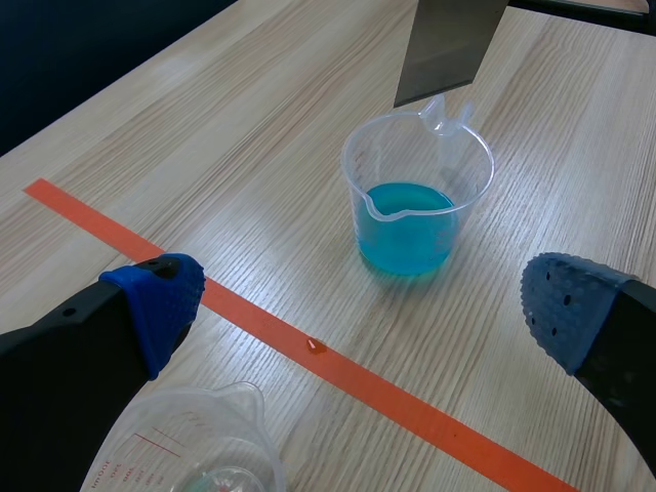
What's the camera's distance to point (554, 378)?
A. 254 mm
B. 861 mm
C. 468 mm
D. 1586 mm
A
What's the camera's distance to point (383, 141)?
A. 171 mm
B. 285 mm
B
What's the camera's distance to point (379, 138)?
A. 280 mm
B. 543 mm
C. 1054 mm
A
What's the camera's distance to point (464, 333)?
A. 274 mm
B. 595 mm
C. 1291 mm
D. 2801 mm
A
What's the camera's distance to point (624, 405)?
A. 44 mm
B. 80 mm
B
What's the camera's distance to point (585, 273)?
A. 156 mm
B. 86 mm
B
